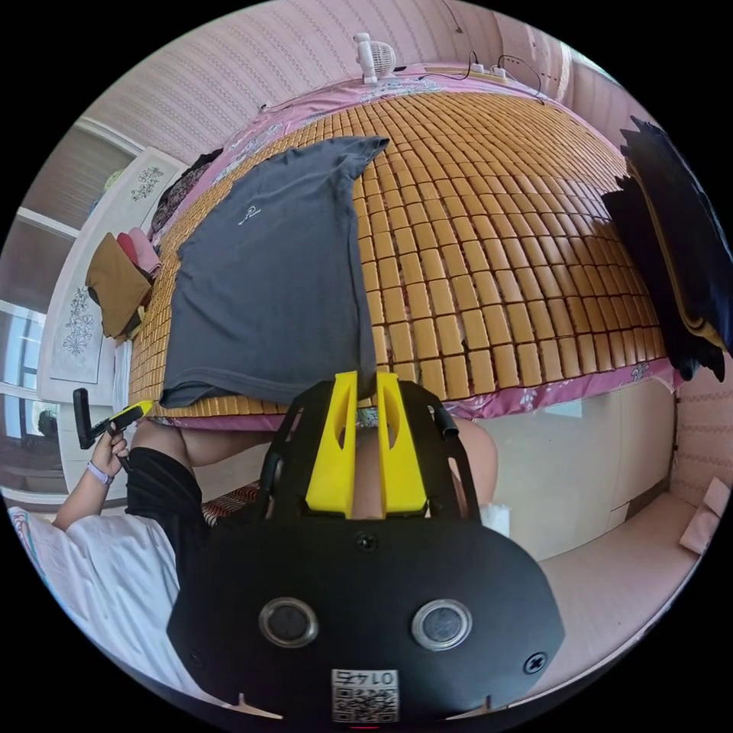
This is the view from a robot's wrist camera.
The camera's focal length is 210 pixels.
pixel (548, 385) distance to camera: 154 mm
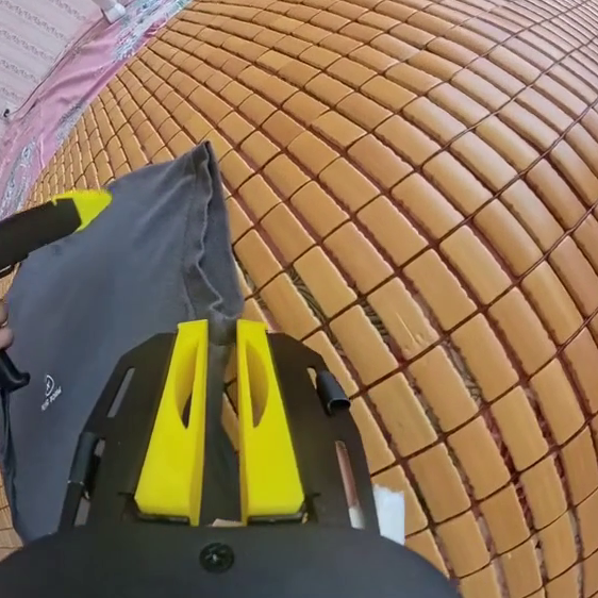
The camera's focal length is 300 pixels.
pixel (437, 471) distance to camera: 115 mm
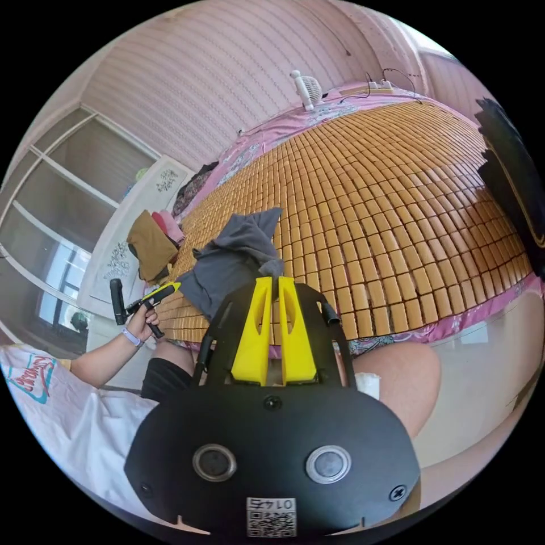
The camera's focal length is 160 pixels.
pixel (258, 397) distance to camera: 45 mm
